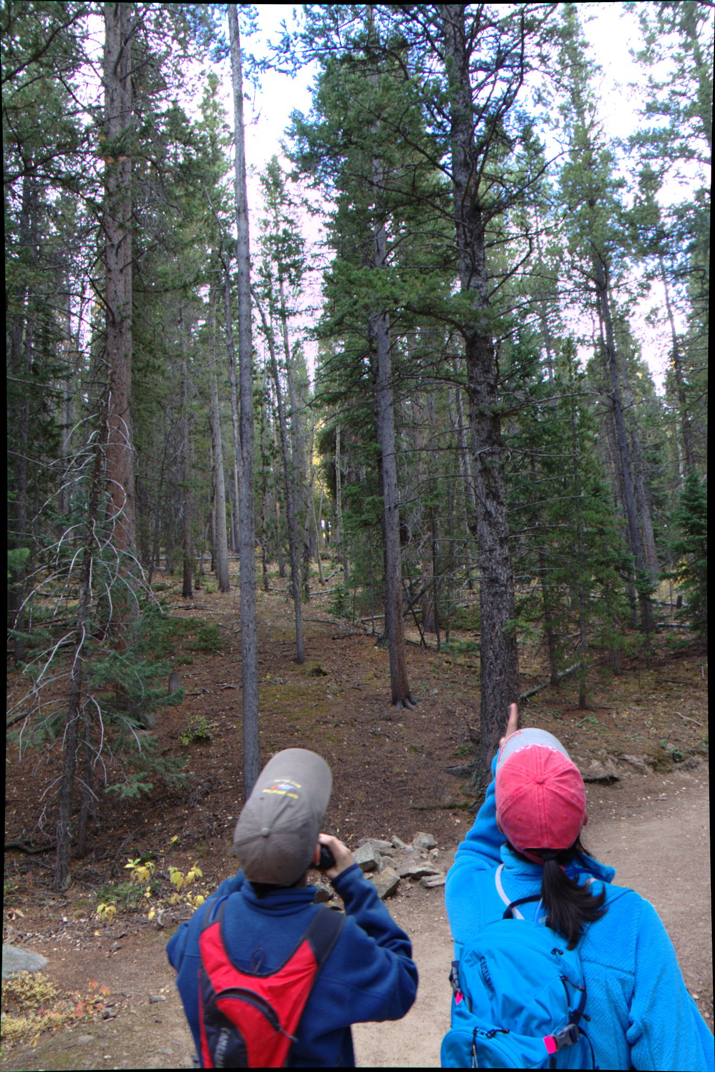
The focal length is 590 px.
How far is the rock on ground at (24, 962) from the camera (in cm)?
483.2
